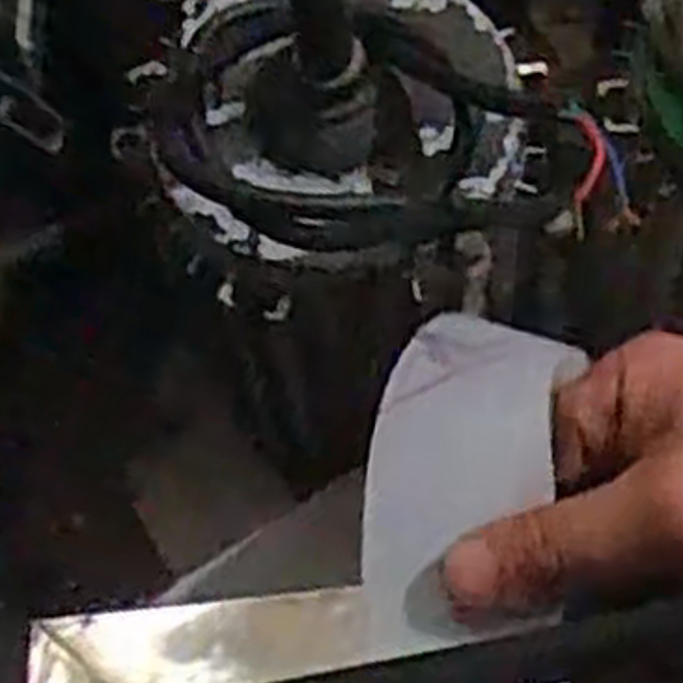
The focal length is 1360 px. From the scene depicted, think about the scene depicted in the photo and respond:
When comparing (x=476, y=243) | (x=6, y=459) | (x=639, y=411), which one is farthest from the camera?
(x=6, y=459)

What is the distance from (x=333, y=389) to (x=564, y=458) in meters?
0.249

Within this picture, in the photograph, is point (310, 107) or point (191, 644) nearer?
point (191, 644)

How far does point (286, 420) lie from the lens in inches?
23.51

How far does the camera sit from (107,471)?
590 millimetres

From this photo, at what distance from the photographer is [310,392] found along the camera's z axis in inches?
23.35

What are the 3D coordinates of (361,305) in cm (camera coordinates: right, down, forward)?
(0.6, -1.2, 44.9)

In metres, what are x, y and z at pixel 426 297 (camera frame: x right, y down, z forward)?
(0.028, -0.014, 0.446)

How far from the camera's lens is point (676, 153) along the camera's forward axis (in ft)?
1.470

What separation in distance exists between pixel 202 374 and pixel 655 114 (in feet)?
0.785

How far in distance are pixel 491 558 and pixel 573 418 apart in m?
0.042

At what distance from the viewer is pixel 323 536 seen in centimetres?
53.6

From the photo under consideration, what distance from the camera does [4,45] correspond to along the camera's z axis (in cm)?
52.1

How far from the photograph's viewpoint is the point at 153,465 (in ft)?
1.949

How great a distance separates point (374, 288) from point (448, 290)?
0.080 ft

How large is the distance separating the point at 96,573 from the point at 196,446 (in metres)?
0.066

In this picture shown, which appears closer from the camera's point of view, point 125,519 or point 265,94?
point 265,94

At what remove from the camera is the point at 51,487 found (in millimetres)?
583

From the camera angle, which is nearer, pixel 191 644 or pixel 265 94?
pixel 191 644

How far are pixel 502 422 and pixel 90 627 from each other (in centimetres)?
13.6

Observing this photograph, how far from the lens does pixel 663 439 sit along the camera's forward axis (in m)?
0.320

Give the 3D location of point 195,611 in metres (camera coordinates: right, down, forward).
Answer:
(-0.042, 0.077, 0.404)

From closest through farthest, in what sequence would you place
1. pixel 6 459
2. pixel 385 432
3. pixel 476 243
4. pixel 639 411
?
pixel 639 411, pixel 385 432, pixel 476 243, pixel 6 459
